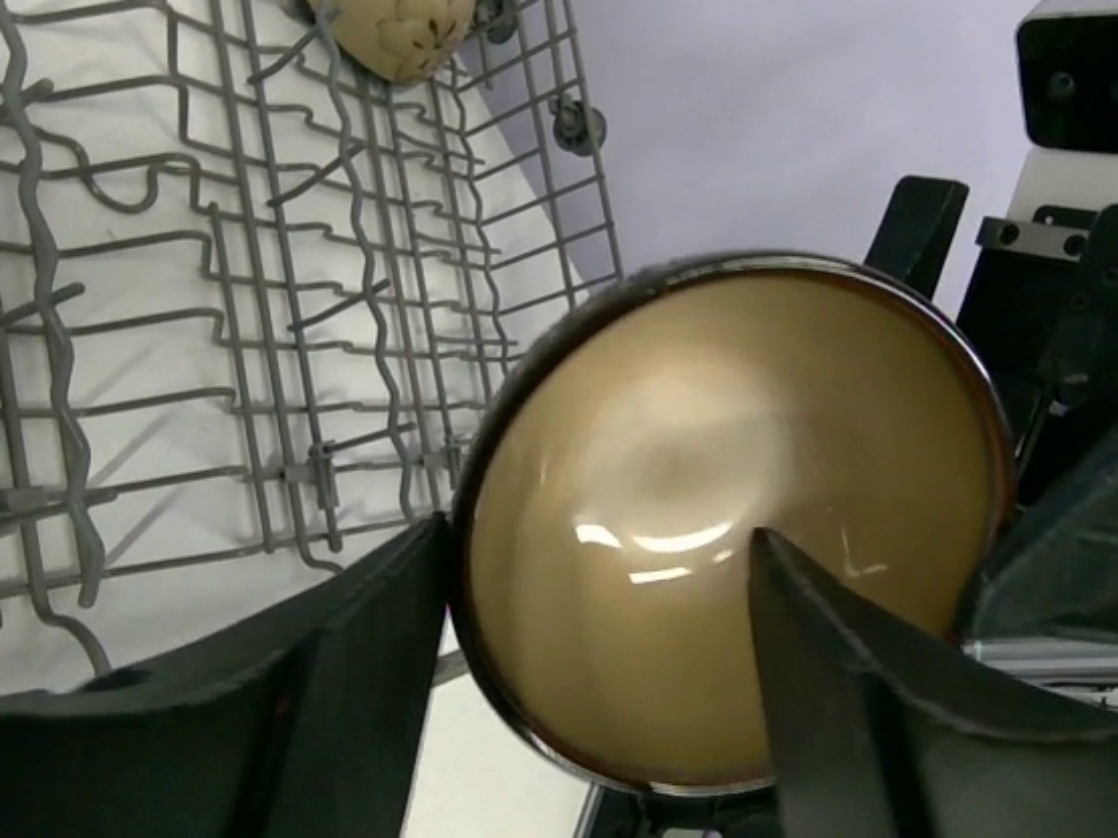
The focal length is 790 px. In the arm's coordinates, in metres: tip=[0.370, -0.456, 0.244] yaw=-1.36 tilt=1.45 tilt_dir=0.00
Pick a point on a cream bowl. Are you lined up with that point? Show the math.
Cream bowl: at (384, 3)
Where the gripper would land if lowered vertically: (599, 541)
Offset right in the picture ≈ 0.031 m, after correcting for the viewing angle (in raw pixels, the point is left of the landing spot)
Offset up in the picture ≈ 0.312 m
Picture right, in the arm's axes = (cos(yaw), sin(yaw)) = (cos(-1.36), sin(-1.36)) = (0.209, -0.978)
Picture up, in the arm's axes = (-sin(yaw), cos(yaw)) = (0.978, 0.209)
Move = offset right * picture right + offset up * picture up = 0.031 * (0.209, -0.978) + 0.312 * (0.978, 0.209) = (0.312, 0.035) m
Goal = tip + move = (0.370, -0.456) + (0.312, 0.035) = (0.682, -0.421) m
Length of the move = sqrt(0.312^2 + 0.035^2) = 0.314 m
Lined up (within 0.02 m)? 0.314 >= 0.02, so no
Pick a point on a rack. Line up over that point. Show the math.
Rack: at (192, 263)
Where the gripper would land if lowered vertically: (599, 541)
Offset right in the picture ≈ 0.007 m, after correcting for the viewing angle (in raw pixels, the point is left of the landing spot)
Offset up in the picture ≈ 0.159 m
Picture right, in the arm's axes = (cos(yaw), sin(yaw)) = (cos(-1.36), sin(-1.36)) = (0.209, -0.978)
Picture up, in the arm's axes = (-sin(yaw), cos(yaw)) = (0.978, 0.209)
Move = offset right * picture right + offset up * picture up = 0.007 * (0.209, -0.978) + 0.159 * (0.978, 0.209) = (0.157, 0.026) m
Goal = tip + move = (0.370, -0.456) + (0.157, 0.026) = (0.527, -0.430) m
Length of the move = sqrt(0.157^2 + 0.026^2) = 0.159 m
Lined up to begin with (within 0.02 m)? 0.159 >= 0.02, so no
